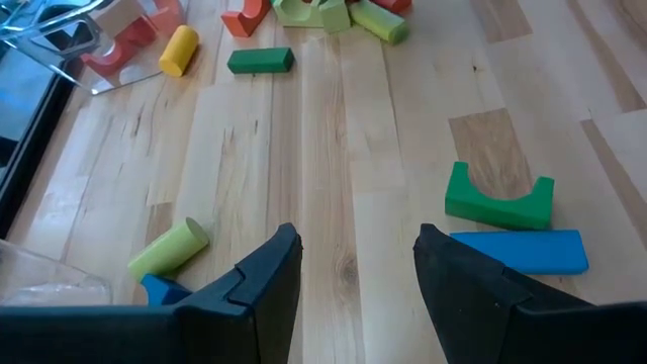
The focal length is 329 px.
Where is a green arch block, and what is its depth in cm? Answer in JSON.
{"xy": [496, 211], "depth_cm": 20.5}
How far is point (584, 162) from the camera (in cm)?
22.9
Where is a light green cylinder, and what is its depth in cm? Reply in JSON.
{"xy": [169, 248], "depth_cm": 26.7}
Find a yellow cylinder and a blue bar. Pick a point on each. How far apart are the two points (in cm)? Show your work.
Yellow cylinder: at (179, 48), depth ≈ 40.3 cm
Blue bar: at (520, 250), depth ≈ 20.1 cm
Difference across the image ≈ 36.8 cm
Depth difference = 40.3 - 20.1 = 20.2 cm
Straight-line distance = √(difference across the image² + depth difference²) = √(36.8² + 20.2²) = 42.0 cm
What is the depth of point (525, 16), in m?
0.302
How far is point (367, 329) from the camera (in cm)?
22.1
